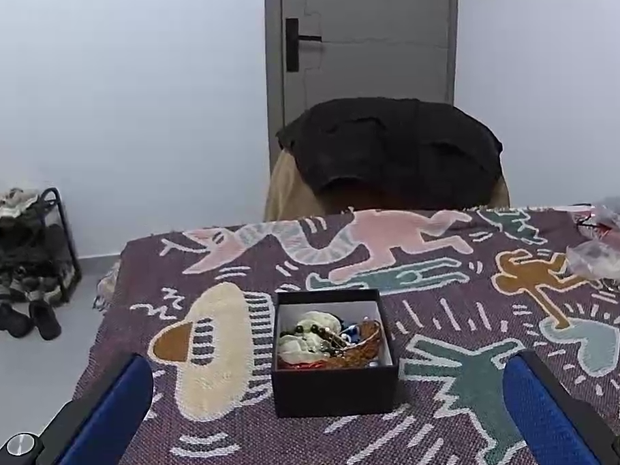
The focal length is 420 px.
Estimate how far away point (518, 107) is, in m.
1.44
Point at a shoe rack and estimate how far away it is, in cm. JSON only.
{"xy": [11, 246], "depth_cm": 152.5}
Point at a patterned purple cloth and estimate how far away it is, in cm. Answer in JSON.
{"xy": [458, 438], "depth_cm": 31.8}
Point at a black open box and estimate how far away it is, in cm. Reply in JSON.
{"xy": [334, 378], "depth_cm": 32.6}
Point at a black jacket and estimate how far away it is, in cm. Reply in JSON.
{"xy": [394, 154], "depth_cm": 86.9}
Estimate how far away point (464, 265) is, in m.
0.58
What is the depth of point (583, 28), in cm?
101.5
